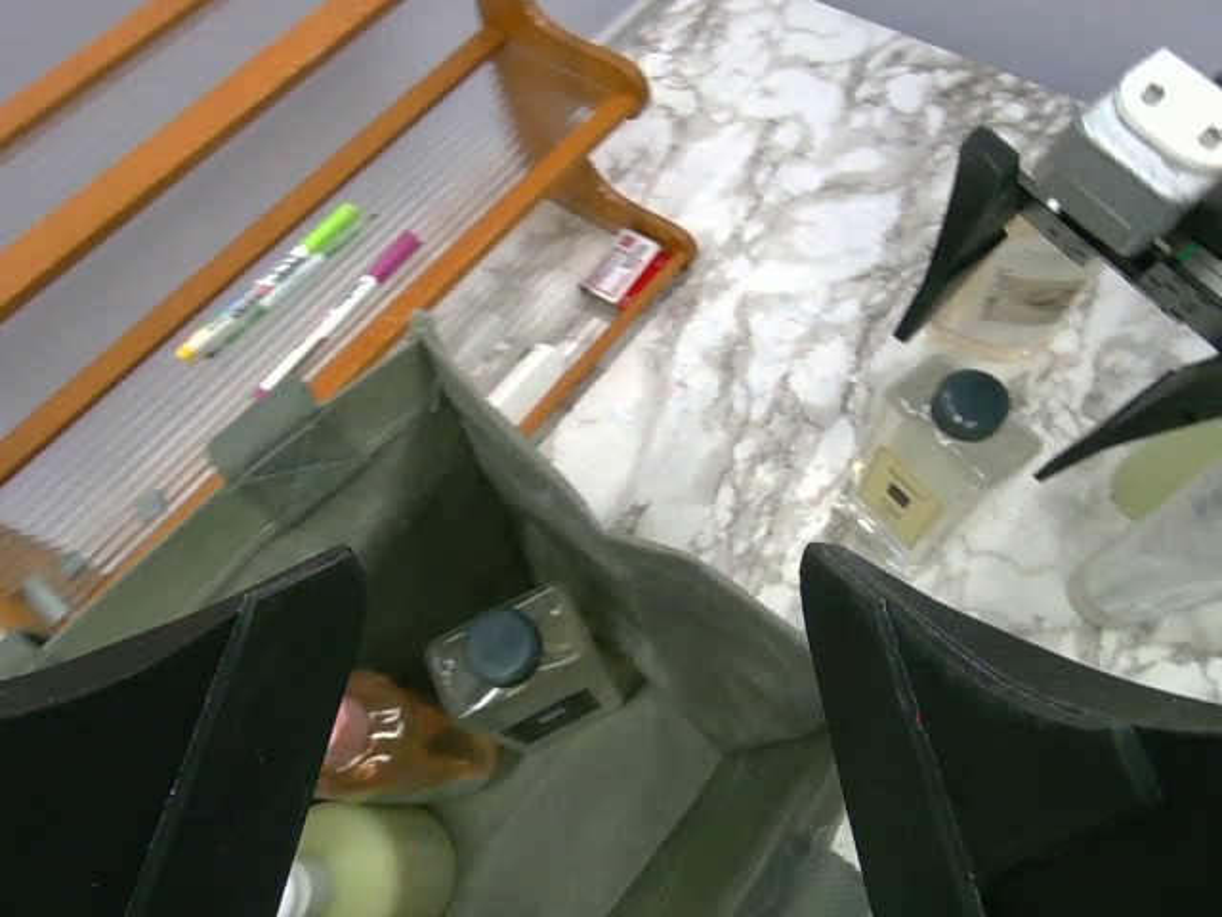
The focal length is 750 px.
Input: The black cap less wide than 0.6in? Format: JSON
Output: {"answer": false}
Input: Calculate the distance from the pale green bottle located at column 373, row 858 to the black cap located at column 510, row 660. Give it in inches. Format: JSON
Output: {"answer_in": 5.1}
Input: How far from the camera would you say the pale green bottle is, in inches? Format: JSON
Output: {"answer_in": 14.1}
